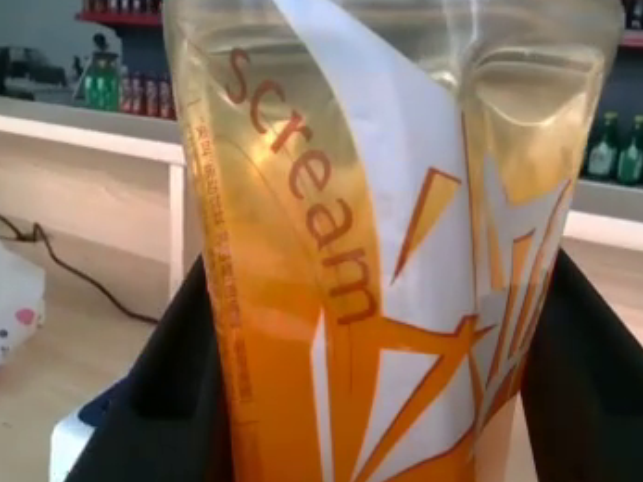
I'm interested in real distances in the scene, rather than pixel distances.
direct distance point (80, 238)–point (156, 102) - 71.9 inches
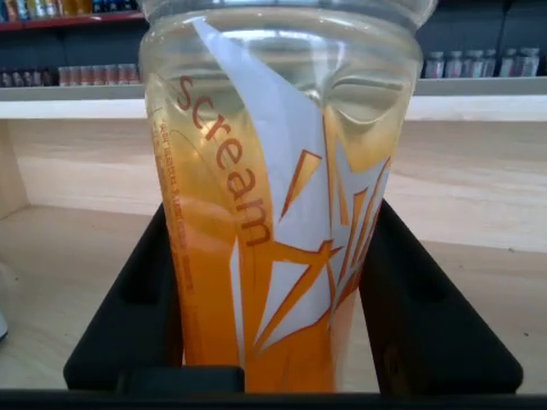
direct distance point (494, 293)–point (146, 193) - 15.1 inches
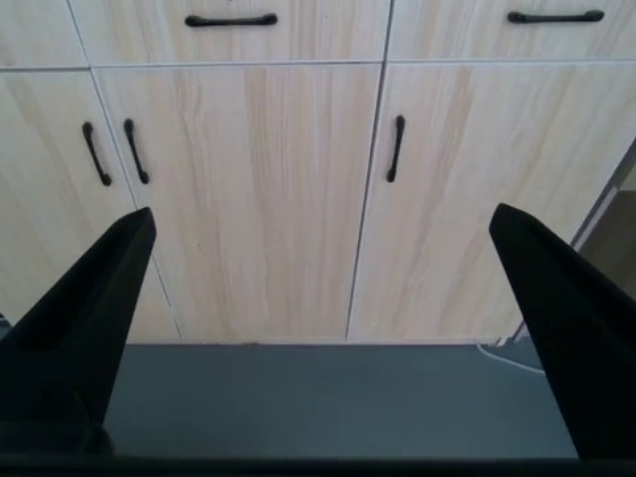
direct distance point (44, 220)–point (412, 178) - 27.0 inches
